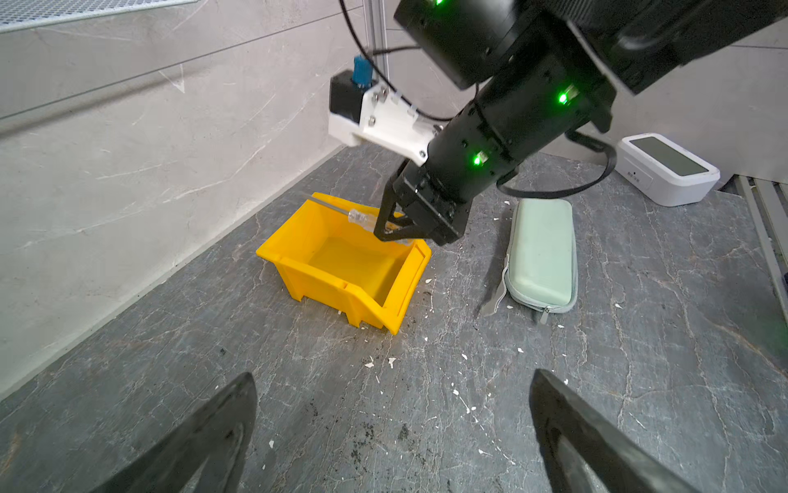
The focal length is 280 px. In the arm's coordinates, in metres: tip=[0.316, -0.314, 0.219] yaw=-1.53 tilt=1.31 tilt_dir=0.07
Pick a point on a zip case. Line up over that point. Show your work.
Zip case: pixel (539, 252)
Where the gripper would land: below the picture
Offset right in the picture ≈ 0.176 m
Offset up in the picture ≈ 0.220 m
Picture right, in the arm's axes = (cos(yaw), sin(yaw)) = (cos(-1.53), sin(-1.53)) = (0.041, -0.999)
Picture up, in the arm's axes = (-sin(yaw), cos(yaw)) = (0.999, 0.041)
Move = offset right · picture right + offset up · picture up = 0.176 · (0.041, -0.999) + 0.220 · (0.999, 0.041) = (0.227, -0.167) m
Target = tip + move = (0.316, -0.314) + (0.227, -0.167) = (0.543, -0.481) m
Distance to move = √(0.227² + (-0.167)²) = 0.282 m
Already lined up (within 0.02 m)? 0.282 ≥ 0.02, so no
